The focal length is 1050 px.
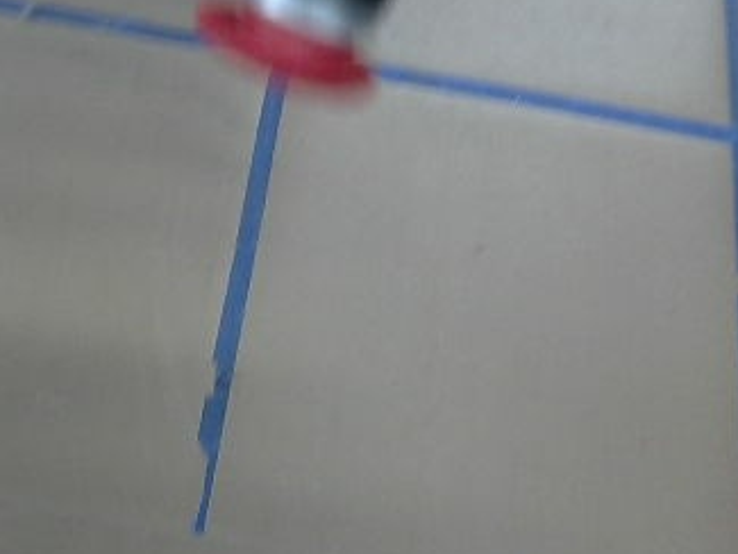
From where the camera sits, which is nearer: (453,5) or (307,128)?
(307,128)

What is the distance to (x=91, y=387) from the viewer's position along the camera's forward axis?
0.443 meters

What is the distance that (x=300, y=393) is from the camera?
0.460 metres

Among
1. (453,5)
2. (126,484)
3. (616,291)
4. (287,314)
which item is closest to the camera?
(126,484)

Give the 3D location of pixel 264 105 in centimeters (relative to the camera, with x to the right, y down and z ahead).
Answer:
(-5.1, -8.4, 51.0)

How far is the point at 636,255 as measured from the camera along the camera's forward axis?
0.517 m

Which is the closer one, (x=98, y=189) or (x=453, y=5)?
(x=98, y=189)

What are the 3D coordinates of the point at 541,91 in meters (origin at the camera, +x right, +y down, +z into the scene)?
(0.086, -0.094, 0.543)

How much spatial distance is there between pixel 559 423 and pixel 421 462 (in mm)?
66

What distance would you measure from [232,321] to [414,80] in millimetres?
159

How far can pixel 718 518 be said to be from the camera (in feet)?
1.560

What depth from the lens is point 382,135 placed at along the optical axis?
0.517 metres

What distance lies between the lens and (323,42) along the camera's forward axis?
0.346m

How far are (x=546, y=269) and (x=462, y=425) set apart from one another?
8.9 cm

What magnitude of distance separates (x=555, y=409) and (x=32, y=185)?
25.8cm

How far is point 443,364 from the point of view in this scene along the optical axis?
0.478m

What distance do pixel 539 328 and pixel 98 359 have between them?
0.656 feet

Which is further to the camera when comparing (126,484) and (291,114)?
(291,114)

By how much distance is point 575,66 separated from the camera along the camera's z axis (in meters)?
0.553

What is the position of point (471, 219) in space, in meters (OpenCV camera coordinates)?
(0.048, -0.028, 0.508)

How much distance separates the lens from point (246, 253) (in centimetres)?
48.0

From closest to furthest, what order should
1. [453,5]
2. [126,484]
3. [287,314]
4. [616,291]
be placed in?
[126,484]
[287,314]
[616,291]
[453,5]

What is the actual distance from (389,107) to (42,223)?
179 mm
